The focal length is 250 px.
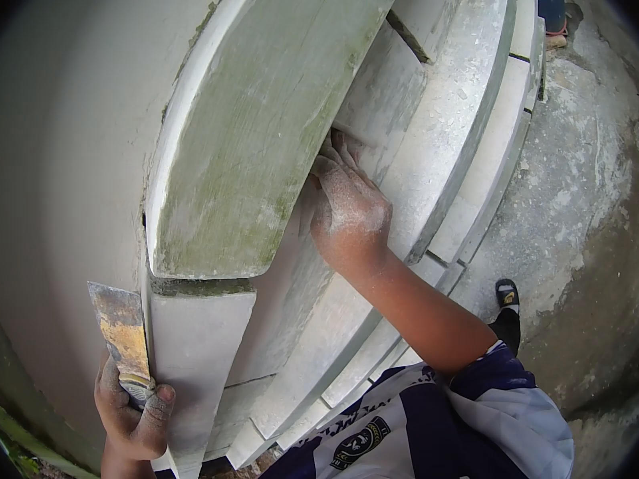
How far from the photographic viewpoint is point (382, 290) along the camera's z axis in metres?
0.245

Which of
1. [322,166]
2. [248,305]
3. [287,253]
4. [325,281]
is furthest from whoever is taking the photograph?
[325,281]

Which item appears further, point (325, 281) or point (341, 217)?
point (325, 281)

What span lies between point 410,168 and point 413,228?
3.18 inches

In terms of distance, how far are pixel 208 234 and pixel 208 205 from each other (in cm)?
1.6

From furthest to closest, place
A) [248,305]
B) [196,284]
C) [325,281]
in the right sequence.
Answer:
1. [325,281]
2. [248,305]
3. [196,284]

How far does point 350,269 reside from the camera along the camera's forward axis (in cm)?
23.8

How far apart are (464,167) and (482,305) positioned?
104.6cm

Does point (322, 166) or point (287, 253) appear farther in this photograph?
point (287, 253)

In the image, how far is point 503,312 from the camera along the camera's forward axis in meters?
0.834

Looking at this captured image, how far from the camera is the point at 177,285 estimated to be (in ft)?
0.433

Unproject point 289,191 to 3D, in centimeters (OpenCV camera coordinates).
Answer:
(-1.7, -2.7, 13.7)

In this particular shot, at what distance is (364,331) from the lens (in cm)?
36.8

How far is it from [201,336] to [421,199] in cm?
28.2

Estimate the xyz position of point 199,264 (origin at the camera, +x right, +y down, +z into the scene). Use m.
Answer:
(-0.065, 0.013, 0.121)

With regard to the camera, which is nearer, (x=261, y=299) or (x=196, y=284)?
(x=196, y=284)

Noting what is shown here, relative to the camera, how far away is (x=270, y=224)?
0.140 m

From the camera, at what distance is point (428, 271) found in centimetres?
53.7

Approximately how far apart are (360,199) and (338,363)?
31.1 centimetres

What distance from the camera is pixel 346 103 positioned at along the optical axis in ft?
0.738

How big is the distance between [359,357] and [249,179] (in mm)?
668

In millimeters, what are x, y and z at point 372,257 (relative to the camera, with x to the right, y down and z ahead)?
(50, 17, 231)

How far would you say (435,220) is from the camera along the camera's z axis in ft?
1.019
